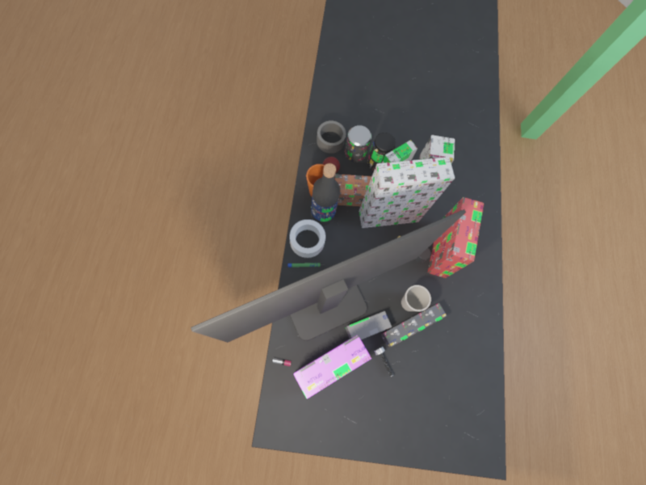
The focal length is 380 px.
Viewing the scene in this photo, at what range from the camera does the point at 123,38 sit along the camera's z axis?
2.18 metres

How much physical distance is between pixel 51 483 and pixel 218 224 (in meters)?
1.23

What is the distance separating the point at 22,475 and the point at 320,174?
65.31 inches

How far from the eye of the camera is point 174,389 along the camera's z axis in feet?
5.38

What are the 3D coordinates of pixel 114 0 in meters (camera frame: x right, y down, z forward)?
(-1.225, -1.419, 2.256)

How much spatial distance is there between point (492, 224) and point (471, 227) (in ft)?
0.92

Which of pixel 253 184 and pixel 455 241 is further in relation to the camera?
pixel 253 184

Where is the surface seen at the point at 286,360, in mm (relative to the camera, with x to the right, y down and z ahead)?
(-103, 331, 1082)

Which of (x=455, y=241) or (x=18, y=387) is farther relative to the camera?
(x=18, y=387)

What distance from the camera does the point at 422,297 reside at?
112.0 cm

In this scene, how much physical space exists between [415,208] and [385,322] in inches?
13.34

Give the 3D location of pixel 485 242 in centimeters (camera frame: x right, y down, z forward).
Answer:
(52.2, -0.1, 123.4)

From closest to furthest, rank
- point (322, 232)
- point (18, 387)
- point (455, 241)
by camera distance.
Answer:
1. point (455, 241)
2. point (322, 232)
3. point (18, 387)

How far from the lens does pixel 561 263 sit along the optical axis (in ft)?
6.29

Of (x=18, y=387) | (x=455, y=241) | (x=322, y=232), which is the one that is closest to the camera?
(x=455, y=241)

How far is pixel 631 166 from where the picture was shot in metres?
2.11

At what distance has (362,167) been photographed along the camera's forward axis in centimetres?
129.0

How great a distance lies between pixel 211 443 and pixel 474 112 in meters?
1.65

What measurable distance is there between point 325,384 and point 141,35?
2.24 meters

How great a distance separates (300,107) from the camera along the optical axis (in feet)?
6.91

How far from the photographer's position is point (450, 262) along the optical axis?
1.05 meters

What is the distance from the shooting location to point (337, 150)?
129.3 cm
